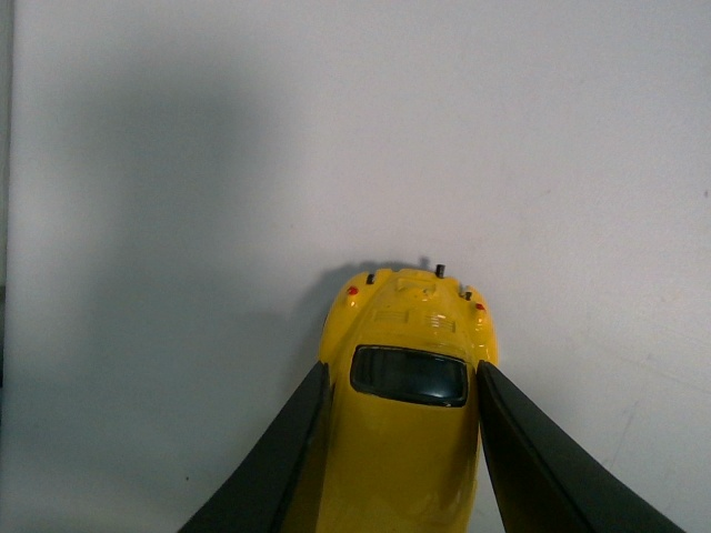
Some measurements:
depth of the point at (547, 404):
128 millimeters
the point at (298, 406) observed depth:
81 millimeters
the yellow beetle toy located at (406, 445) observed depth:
87 millimeters
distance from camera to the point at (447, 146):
126 millimeters
